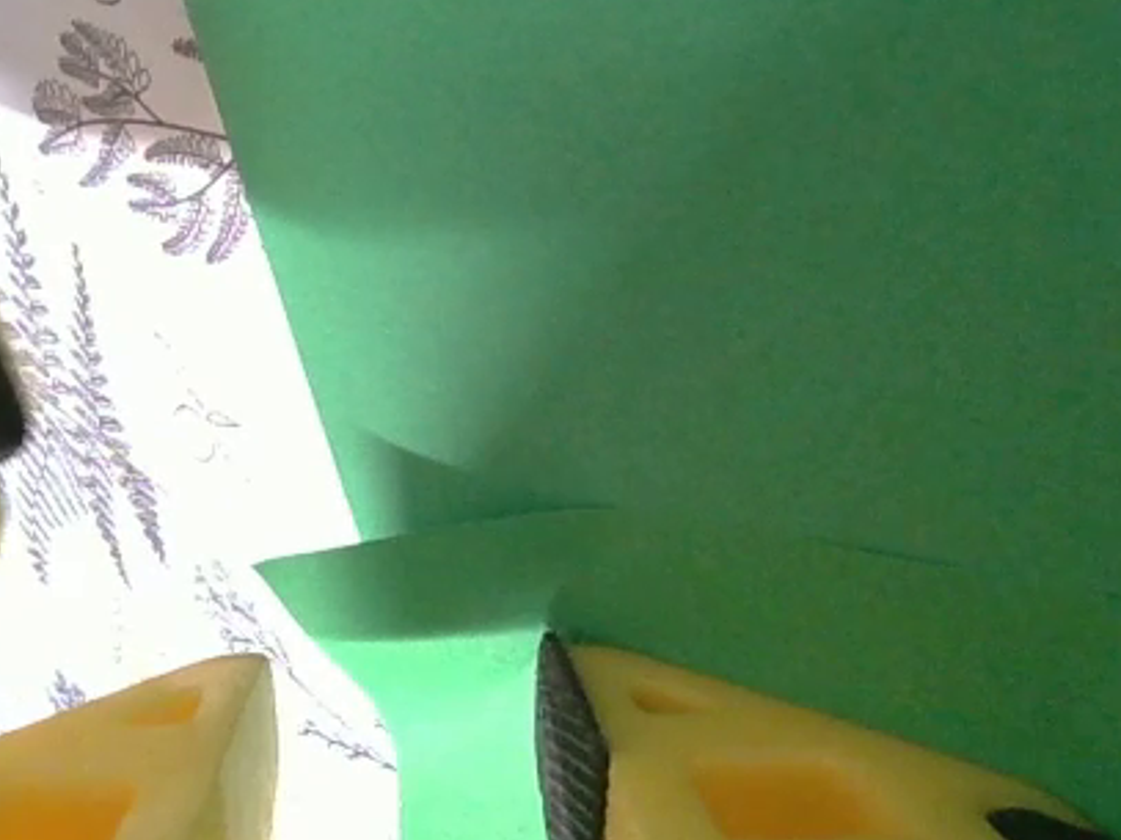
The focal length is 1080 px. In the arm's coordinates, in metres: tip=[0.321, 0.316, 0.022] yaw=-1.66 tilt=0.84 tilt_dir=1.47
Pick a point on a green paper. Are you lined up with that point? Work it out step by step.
Green paper: at (1108, 703)
Where the gripper would land, going straight down: (470, 660)
Offset right in the image ≈ 0.045 m
Offset up in the image ≈ 0.025 m, after correcting for the viewing angle (in raw pixels, the point is below the landing spot)
Image right, in the arm's axes = (cos(yaw), sin(yaw)) = (cos(-1.66), sin(-1.66)) = (-0.089, -0.996)
Image up, in the arm's axes = (-sin(yaw), cos(yaw)) = (0.996, -0.089)
Move = offset right · image right + offset up · image up = 0.045 · (-0.089, -0.996) + 0.025 · (0.996, -0.089) = (0.021, -0.047) m
Target = tip + move = (0.321, 0.316) + (0.021, -0.047) = (0.342, 0.269) m
Distance to move = √(0.021² + (-0.047)²) = 0.051 m
Lined up (within 0.02 m)? 0.051 ≥ 0.02, so no
